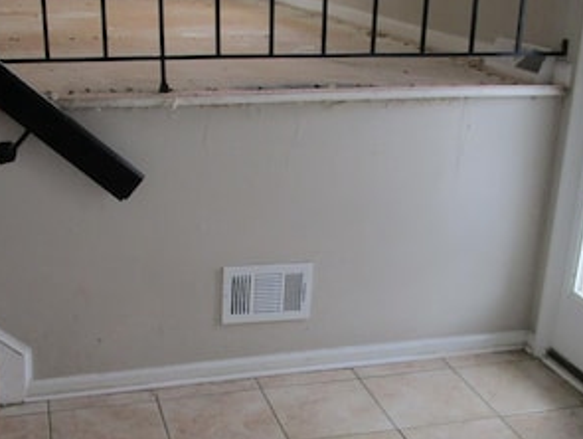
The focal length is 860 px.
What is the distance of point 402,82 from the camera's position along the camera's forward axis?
271 cm

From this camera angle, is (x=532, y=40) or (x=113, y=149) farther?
(x=532, y=40)

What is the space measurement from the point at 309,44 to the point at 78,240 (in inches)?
53.4

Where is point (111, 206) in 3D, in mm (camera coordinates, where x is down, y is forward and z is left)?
(-36, 2462, 518)

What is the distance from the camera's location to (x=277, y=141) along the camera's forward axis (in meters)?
2.56

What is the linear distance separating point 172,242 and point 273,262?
1.08 feet

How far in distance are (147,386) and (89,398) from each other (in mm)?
183

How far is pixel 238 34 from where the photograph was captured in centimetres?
354

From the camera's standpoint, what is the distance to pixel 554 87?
2.75 m

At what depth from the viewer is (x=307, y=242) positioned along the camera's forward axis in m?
2.70

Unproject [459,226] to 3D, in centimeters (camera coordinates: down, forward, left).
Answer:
(3, 285, -55)

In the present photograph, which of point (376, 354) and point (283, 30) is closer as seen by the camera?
point (376, 354)

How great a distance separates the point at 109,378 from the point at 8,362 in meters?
0.31

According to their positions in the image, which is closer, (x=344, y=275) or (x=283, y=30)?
(x=344, y=275)

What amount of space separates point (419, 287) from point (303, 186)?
563mm

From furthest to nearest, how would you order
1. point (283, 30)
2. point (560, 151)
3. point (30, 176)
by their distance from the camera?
1. point (283, 30)
2. point (560, 151)
3. point (30, 176)

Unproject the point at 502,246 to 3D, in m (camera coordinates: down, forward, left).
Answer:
(0.09, 2.92, -0.71)

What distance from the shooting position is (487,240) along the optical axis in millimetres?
2895

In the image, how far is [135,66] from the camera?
9.11 feet

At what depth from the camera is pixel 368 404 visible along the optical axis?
2.63 m

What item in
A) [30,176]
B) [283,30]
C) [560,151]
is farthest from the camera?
[283,30]

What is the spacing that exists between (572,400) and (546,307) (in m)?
0.35

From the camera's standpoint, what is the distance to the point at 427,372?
9.35 ft
